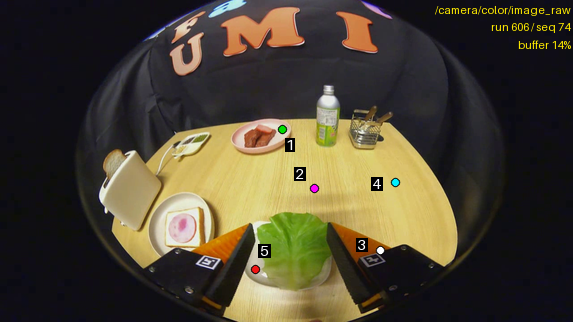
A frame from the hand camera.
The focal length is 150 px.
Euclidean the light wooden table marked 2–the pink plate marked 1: 10.9 inches
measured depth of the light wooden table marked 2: 11.8 inches
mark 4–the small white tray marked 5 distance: 13.9 inches
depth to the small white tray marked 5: 6.8 inches
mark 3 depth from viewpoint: 3.0 inches
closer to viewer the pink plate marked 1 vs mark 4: Mark 4
